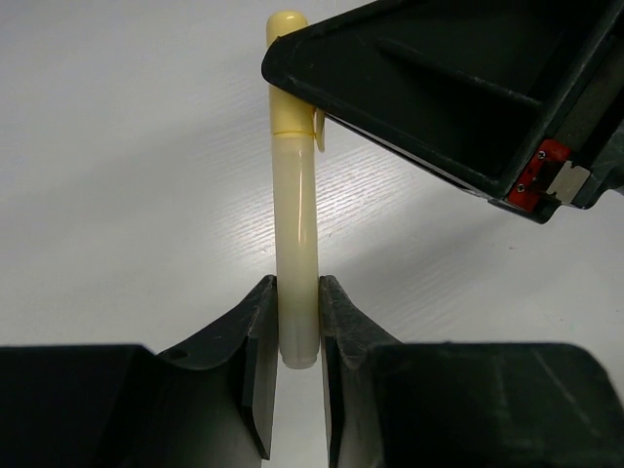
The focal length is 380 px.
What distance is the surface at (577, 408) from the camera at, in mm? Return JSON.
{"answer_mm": 31}
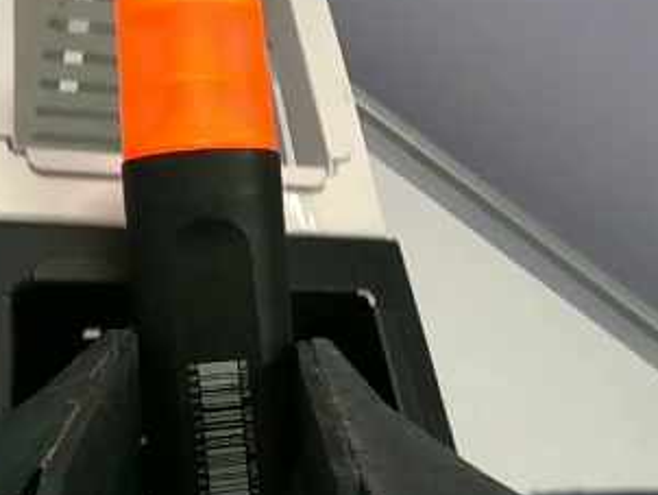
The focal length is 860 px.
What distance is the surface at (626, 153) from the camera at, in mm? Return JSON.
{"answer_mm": 411}
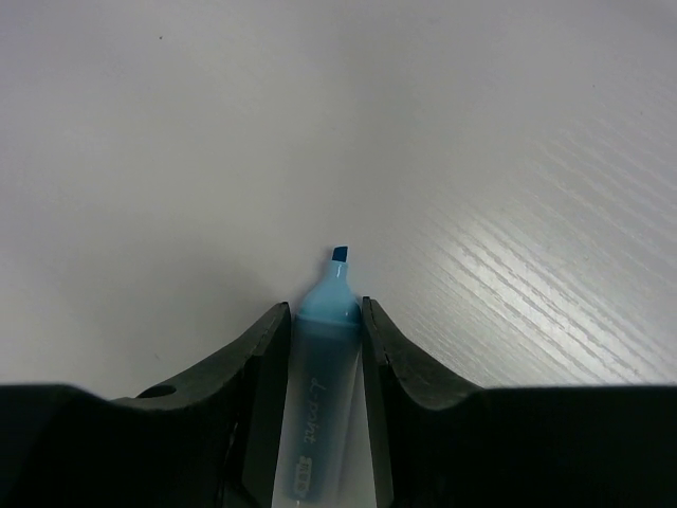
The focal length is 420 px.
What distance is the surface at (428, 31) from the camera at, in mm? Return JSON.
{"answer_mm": 155}
